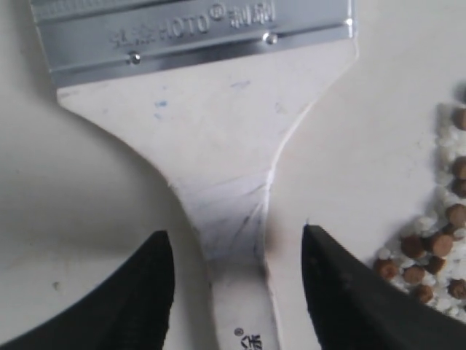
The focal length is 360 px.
[request] Am I closer to the silver ferrule seen at (x=197, y=33) or to the handle seen at (x=233, y=292)?
[reply] The handle
